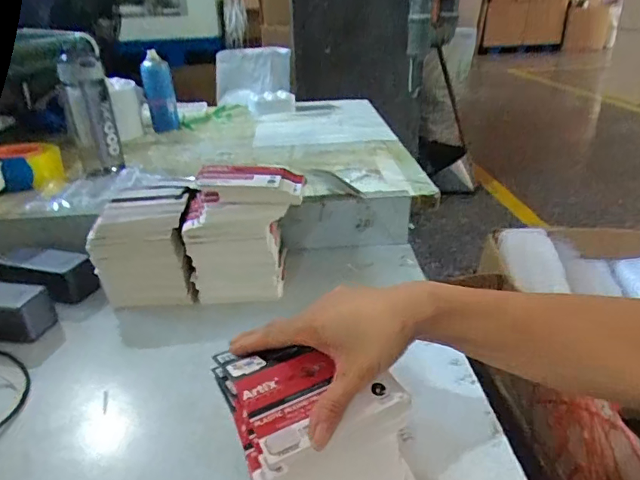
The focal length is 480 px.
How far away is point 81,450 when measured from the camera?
0.432m

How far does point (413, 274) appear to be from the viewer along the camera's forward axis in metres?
0.701

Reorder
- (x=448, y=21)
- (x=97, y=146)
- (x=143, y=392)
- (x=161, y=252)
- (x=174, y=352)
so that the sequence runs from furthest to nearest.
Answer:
(x=448, y=21) → (x=97, y=146) → (x=161, y=252) → (x=174, y=352) → (x=143, y=392)

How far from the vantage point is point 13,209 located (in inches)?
28.94

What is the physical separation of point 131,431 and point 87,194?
45.5 centimetres

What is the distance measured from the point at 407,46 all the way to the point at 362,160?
1703 mm

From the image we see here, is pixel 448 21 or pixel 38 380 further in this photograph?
pixel 448 21

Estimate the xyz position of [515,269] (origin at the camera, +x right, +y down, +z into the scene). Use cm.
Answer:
(47.0, 7.2, 115.9)

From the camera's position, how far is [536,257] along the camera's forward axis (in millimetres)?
1148

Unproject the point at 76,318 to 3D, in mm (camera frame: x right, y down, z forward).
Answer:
(-302, 98, 596)

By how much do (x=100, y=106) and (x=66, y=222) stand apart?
0.846 ft

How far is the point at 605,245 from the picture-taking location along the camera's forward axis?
3.761ft

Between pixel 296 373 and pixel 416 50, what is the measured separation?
7.522 feet

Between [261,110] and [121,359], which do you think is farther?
[261,110]

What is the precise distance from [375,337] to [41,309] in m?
0.452

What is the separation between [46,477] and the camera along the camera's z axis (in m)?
0.407

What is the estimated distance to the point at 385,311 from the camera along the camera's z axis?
322 mm

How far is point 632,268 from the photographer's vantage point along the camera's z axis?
114.9cm

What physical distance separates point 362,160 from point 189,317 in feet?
1.533

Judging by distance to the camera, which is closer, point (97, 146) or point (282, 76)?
point (97, 146)

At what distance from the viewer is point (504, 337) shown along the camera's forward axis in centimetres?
31.9

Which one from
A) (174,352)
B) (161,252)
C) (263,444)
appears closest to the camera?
(263,444)

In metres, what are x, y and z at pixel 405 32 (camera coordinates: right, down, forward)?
(0.395, -0.958, 2.216)
